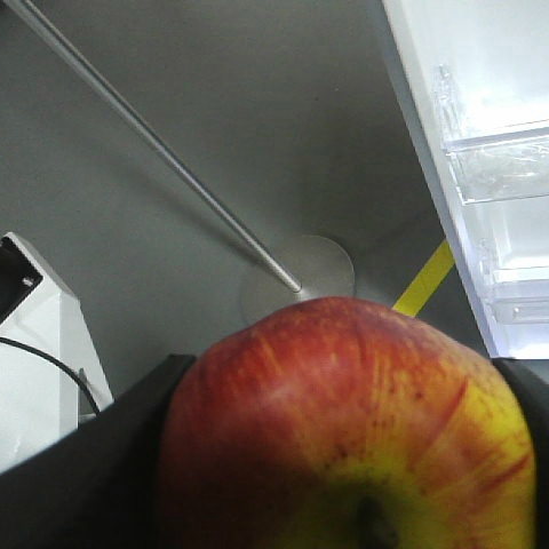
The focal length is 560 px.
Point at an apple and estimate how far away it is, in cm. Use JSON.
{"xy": [336, 426], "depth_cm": 8.4}
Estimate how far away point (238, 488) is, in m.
0.078
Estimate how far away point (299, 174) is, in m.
1.478
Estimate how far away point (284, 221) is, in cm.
142.0
